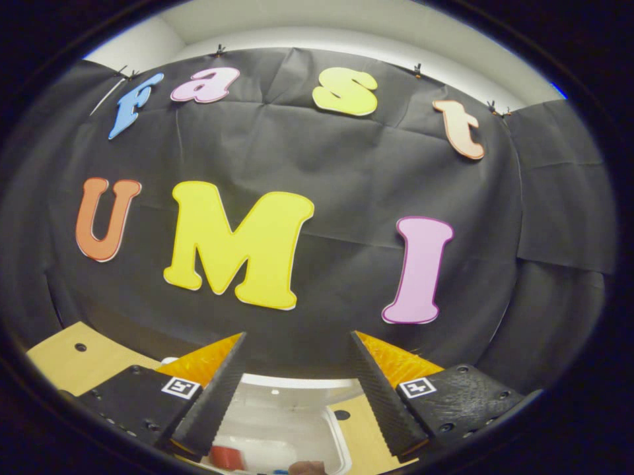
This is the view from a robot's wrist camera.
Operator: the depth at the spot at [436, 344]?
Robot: 47.6 cm.
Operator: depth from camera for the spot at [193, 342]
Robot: 41.3 cm.
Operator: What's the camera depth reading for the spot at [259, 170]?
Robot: 44.2 cm.
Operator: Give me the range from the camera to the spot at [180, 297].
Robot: 41.8 cm.
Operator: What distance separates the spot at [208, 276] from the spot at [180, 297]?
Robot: 10.8 cm.
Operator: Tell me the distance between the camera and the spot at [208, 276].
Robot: 42.7 cm.
